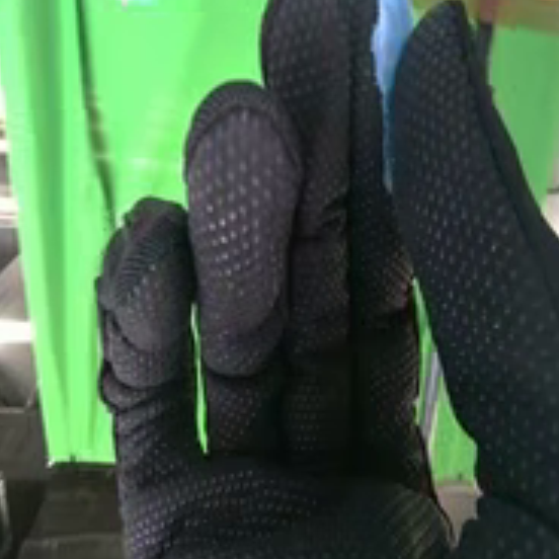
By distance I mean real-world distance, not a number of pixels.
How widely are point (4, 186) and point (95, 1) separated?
2.700 metres

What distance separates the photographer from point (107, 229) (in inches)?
46.77

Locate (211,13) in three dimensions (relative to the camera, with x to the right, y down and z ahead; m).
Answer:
(-0.218, -0.478, 1.070)

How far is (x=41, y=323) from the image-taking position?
3.964 ft

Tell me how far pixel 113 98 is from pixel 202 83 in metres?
0.292

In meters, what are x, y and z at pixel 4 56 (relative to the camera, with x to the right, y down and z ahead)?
(-0.853, -0.390, 1.031)

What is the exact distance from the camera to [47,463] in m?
2.287

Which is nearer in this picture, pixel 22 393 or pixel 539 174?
pixel 539 174

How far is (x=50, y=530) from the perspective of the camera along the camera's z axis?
2.069 meters

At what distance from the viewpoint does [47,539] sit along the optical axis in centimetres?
204.4

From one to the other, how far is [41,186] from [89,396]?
1.457 feet

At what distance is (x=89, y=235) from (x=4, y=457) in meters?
1.850

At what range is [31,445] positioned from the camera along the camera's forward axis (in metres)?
2.369

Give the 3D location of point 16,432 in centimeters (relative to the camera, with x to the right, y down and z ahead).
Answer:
(-186.9, 61.3, 243.2)

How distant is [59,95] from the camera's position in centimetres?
109.4

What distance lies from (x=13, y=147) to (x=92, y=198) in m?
0.252

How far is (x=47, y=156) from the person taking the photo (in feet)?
3.678

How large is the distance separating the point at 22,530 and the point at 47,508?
7.36 inches

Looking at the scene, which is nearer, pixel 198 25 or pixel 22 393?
pixel 198 25

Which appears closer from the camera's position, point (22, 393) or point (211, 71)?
point (211, 71)

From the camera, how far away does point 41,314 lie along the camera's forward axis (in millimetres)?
1204
